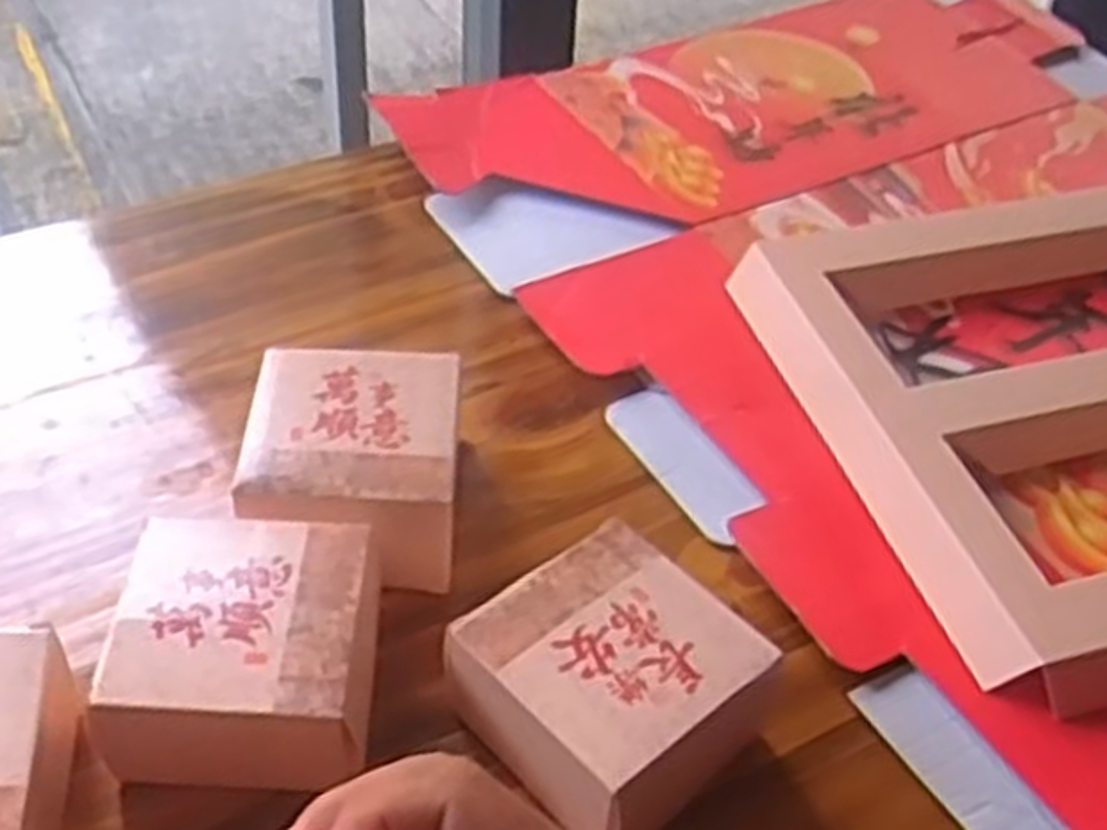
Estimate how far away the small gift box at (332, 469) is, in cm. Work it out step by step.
Endpoints: (387, 351), (387, 588)
Physical size ≈ 9.9 cm
Apparent size = 588 - 351 = 237 px
Focal length ≈ 1280 px
Depth = focal length × physical size / apparent size = 1280 × 9.9 / 237 = 53.5 cm
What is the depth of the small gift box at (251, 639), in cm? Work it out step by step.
Endpoints: (92, 676), (375, 676)
Physical size ≈ 10.3 cm
Apparent size = 375 - 92 = 283 px
Depth = focal length × physical size / apparent size = 1280 × 10.3 / 283 = 46.6 cm
